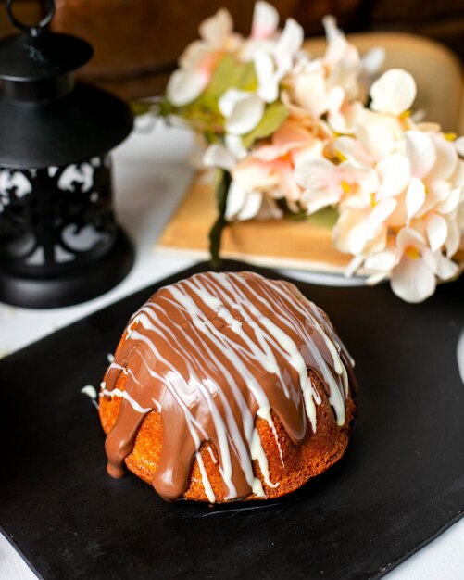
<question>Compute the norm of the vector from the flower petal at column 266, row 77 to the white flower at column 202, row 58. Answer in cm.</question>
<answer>8.5 centimeters</answer>
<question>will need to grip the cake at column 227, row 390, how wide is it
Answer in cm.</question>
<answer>15.7 centimeters</answer>
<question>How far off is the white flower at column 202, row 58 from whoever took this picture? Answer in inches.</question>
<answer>37.8 inches</answer>
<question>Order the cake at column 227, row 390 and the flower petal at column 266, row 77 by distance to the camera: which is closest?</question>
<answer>the cake</answer>
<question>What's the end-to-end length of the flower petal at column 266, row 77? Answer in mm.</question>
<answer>39 millimeters</answer>
